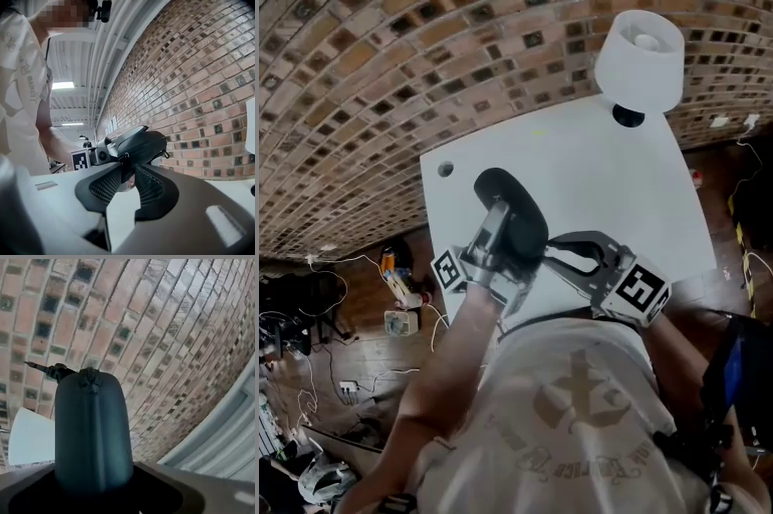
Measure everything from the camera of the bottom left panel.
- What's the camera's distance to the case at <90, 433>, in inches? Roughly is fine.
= 3
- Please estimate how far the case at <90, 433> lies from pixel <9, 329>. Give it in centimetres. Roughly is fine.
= 41
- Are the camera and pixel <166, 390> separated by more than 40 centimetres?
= yes
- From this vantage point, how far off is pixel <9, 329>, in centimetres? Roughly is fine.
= 26
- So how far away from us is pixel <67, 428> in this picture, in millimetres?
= 81
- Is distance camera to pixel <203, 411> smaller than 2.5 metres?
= yes
